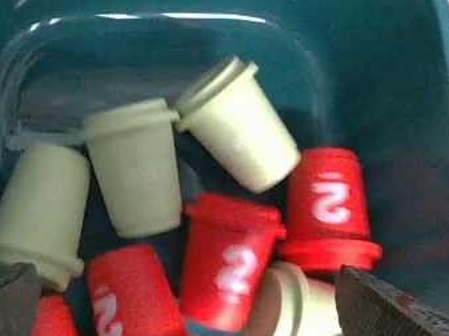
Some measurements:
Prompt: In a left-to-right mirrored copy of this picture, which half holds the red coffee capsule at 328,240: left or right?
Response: left

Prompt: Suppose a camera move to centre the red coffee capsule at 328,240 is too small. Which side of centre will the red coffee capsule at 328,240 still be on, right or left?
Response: right

